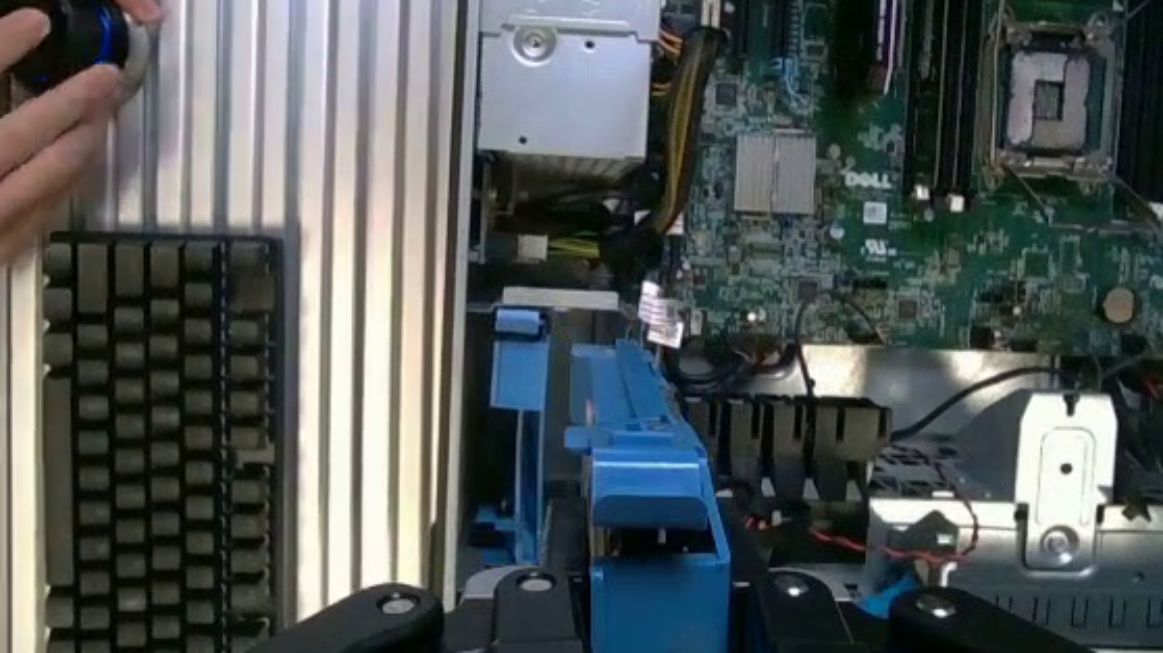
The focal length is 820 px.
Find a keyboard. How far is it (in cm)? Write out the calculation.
Location: (157, 471)
Edge pixels: (63, 491), (277, 491)
Size in the image = 277 - 63 = 214 px
True size ≈ 11.2 cm
Distance = focal length * true size / size in the image = 820 * 11.2 / 214 = 42.9 cm
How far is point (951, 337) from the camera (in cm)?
46.6
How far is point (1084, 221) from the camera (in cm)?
46.5
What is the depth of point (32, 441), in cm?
46.5
